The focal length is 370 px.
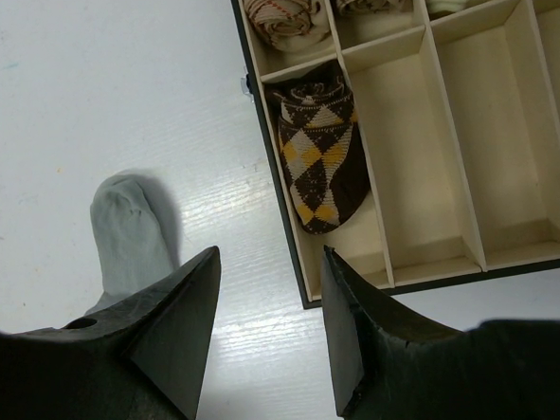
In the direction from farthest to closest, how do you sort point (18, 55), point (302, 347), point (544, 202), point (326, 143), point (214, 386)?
point (18, 55), point (214, 386), point (302, 347), point (544, 202), point (326, 143)

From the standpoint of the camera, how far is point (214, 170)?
330mm

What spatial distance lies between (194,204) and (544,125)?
27.1 centimetres

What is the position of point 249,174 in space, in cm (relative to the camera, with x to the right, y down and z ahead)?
(-2.6, -3.0, 32.2)

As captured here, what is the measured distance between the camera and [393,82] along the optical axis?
0.283 metres

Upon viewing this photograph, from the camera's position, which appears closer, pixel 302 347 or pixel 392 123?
pixel 392 123

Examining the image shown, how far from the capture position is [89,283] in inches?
14.69

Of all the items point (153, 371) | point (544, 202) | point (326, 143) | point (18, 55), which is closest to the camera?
point (153, 371)

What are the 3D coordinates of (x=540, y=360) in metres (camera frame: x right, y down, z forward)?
(0.022, 0.013, 0.031)

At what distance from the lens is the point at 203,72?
0.326 m

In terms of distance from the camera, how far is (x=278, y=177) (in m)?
0.268

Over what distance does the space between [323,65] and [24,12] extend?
1.062ft

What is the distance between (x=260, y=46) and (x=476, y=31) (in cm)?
15.5

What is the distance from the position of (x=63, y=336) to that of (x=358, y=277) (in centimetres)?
7.6

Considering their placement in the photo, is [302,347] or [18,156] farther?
[18,156]

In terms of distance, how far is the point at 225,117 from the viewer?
0.324 meters

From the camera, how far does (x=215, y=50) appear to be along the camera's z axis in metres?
0.322

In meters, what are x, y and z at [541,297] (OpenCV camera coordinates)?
(0.193, 0.064, 0.270)

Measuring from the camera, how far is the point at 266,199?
0.319 metres

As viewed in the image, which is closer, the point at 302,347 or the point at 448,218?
the point at 448,218

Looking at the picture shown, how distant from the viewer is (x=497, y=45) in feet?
0.859

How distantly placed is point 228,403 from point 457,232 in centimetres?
25.1

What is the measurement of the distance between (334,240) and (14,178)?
339mm
